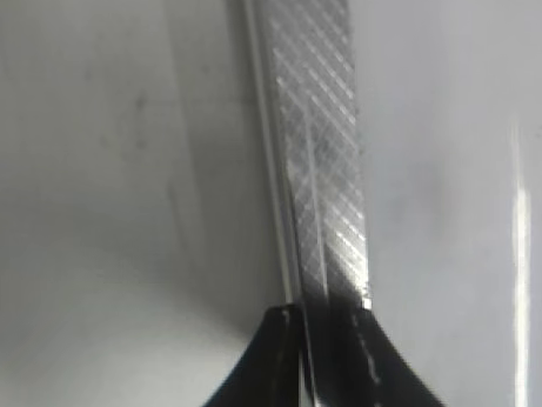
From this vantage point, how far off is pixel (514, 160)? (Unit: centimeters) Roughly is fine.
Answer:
It's 13 cm away.
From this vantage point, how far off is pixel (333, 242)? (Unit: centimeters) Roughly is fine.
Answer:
It's 11 cm away.
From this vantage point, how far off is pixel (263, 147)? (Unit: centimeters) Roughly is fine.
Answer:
It's 11 cm away.
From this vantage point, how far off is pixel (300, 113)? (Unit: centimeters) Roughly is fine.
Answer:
It's 11 cm away.
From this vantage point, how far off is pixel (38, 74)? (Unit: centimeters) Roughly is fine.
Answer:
It's 10 cm away.
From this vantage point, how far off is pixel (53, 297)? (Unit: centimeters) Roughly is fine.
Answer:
It's 11 cm away.
